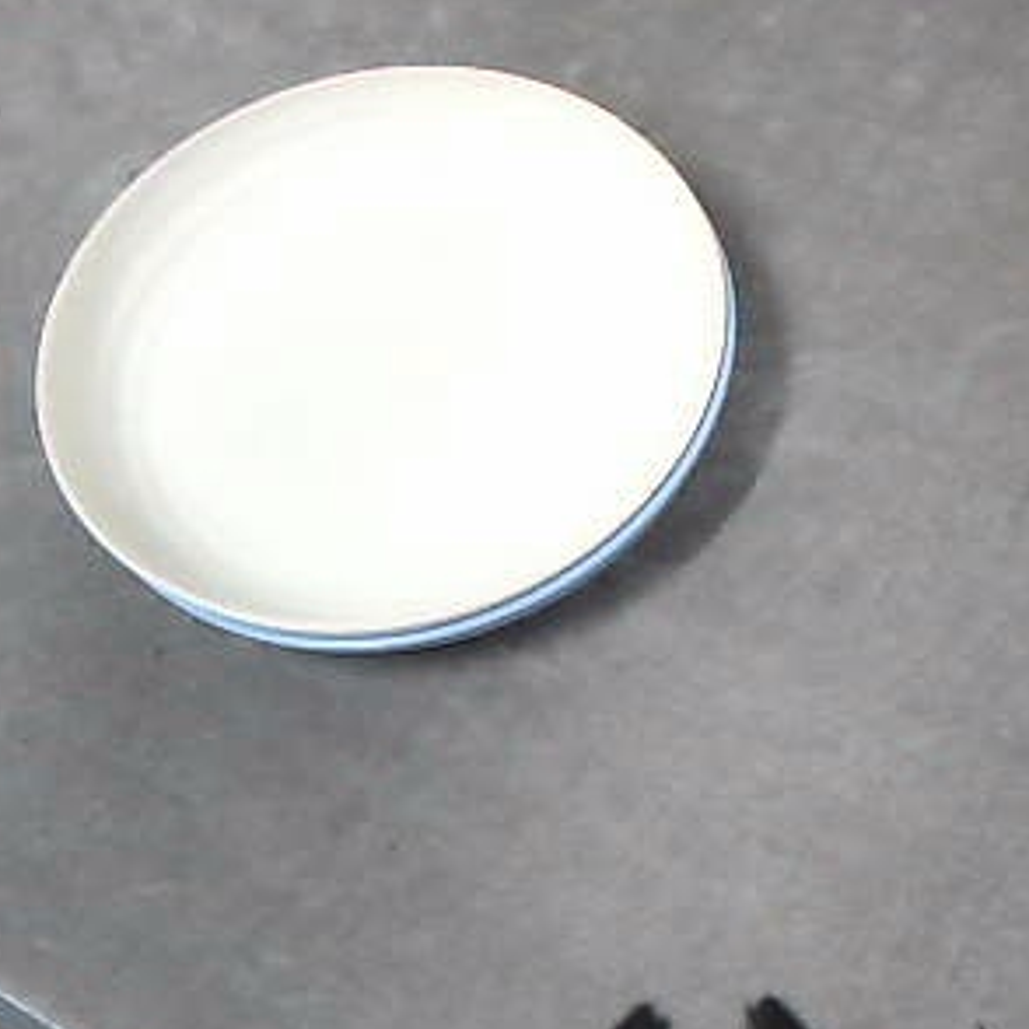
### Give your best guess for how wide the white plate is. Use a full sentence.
The breadth of the white plate is about 19.7 centimeters.

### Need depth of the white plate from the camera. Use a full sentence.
Relative to the camera, the white plate sits at a depth of 48.7 centimeters.

